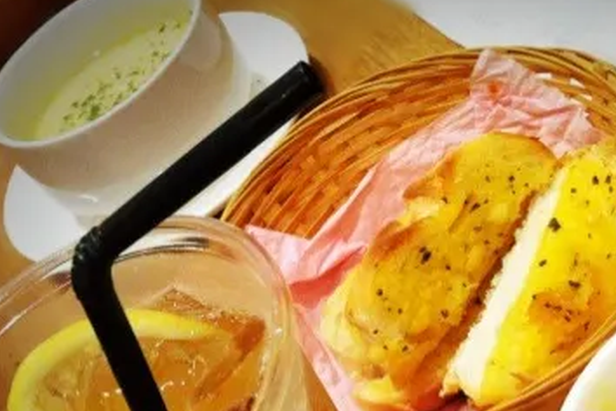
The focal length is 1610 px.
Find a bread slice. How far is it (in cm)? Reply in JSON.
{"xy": [432, 272], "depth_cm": 59.1}
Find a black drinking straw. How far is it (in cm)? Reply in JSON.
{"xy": [148, 220], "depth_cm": 44.0}
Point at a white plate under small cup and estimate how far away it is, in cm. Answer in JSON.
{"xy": [66, 229], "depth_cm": 71.9}
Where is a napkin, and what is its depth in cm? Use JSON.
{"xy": [383, 204], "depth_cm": 64.9}
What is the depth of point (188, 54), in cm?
66.6
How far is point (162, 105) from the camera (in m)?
0.670
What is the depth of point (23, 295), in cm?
53.2
